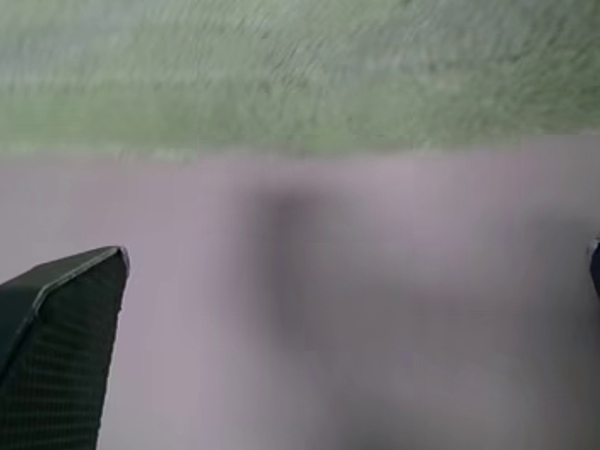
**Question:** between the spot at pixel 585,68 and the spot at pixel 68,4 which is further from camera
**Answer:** the spot at pixel 68,4

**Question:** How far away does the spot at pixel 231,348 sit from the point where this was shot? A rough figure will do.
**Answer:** 12 centimetres

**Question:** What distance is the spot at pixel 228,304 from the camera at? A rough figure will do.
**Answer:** 13 centimetres

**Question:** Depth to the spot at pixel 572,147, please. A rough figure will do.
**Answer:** 10 centimetres

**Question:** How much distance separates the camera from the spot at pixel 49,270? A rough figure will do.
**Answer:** 8 centimetres

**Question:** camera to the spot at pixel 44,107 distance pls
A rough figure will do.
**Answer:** 17 centimetres

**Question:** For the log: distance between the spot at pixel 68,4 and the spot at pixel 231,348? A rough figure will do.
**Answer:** 11 centimetres

